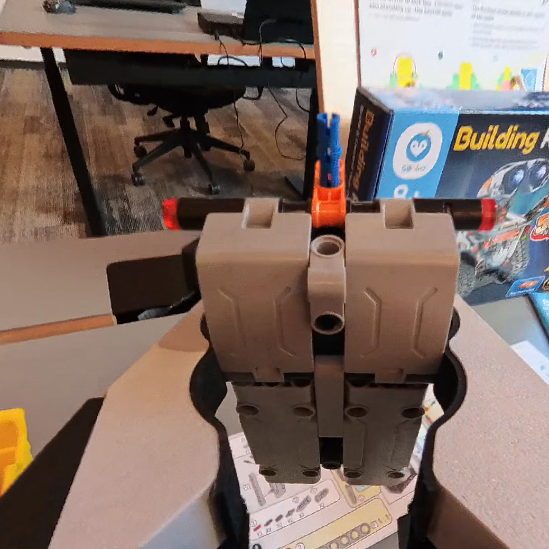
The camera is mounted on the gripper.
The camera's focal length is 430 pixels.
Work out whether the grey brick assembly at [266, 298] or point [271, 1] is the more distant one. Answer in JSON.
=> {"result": "point [271, 1]"}
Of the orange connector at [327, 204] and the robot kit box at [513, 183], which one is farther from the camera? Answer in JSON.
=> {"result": "robot kit box"}
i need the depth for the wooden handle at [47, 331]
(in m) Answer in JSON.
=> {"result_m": 0.449}
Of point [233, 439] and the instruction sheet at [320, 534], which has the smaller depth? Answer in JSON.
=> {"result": "instruction sheet at [320, 534]"}
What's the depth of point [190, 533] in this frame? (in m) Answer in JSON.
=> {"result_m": 0.065}
